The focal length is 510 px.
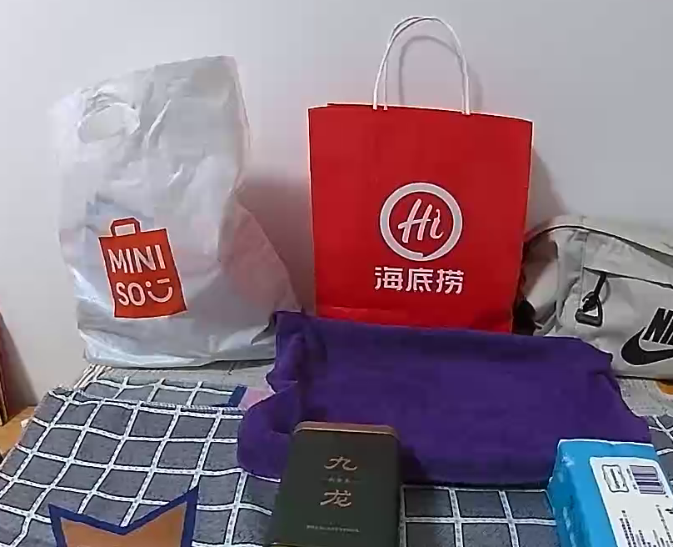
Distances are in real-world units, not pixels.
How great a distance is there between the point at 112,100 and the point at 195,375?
300mm

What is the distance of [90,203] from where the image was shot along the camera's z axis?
0.464 m

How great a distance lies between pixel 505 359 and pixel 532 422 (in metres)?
0.100

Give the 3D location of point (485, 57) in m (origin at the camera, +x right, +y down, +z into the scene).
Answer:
(0.178, -0.278, 0.582)

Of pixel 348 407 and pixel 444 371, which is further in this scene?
pixel 444 371

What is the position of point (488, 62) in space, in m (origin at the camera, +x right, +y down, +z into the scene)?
(0.183, -0.272, 0.584)

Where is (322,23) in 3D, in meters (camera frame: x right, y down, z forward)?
(-0.016, -0.313, 0.580)

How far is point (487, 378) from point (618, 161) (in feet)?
1.183

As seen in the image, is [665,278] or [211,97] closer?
[211,97]

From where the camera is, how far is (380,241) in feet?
1.790

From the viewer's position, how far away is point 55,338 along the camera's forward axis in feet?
2.453

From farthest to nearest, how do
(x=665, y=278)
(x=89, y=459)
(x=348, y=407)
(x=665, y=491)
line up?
(x=665, y=278) → (x=348, y=407) → (x=89, y=459) → (x=665, y=491)

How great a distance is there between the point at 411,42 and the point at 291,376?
1.388 feet

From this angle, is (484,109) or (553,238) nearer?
(553,238)

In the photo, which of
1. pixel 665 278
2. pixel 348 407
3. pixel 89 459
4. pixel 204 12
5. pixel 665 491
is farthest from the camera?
pixel 204 12

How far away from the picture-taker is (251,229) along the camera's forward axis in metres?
0.522

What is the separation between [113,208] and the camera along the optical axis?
460 millimetres

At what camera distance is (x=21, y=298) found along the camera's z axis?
0.726 m

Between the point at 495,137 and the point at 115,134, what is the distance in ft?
1.193

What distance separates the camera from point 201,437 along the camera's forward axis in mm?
437

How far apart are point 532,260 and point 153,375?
0.467 metres

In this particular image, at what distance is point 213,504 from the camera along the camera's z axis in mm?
359

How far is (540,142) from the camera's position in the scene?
0.611 meters
